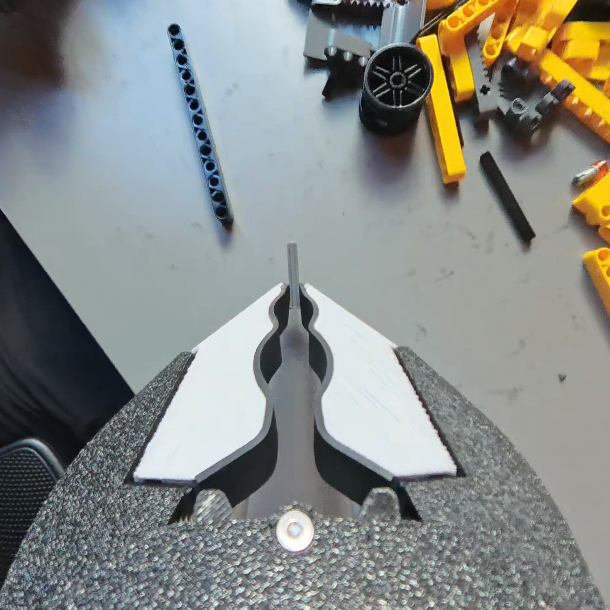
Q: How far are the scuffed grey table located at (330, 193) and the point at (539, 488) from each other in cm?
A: 14.4 centimeters
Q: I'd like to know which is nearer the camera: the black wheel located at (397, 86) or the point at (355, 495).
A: The point at (355, 495)
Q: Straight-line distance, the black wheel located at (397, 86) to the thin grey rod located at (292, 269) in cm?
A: 9.4 centimeters
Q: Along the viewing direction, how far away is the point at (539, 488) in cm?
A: 6.1 centimeters
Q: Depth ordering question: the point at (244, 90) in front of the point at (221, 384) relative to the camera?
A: Nope
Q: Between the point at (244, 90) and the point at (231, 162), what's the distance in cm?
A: 3.8 centimeters
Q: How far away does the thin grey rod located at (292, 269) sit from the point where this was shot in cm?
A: 15.3 centimeters
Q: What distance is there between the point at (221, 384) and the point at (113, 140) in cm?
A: 16.2 centimeters
